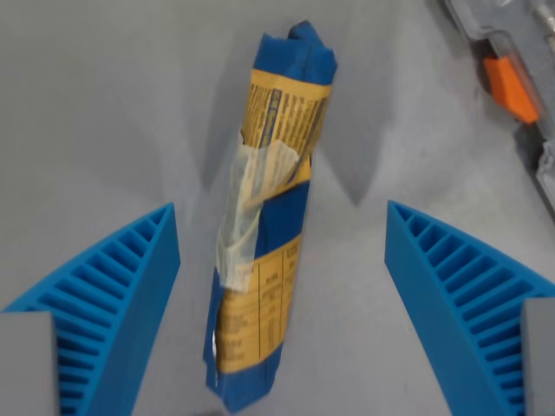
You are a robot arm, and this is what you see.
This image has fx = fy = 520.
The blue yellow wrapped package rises 0.038 metres from the table.
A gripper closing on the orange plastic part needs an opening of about 0.011 metres.
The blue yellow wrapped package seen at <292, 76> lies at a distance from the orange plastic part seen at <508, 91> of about 0.081 metres.
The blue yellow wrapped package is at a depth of 0.167 metres.
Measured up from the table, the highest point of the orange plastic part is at 0.019 metres.
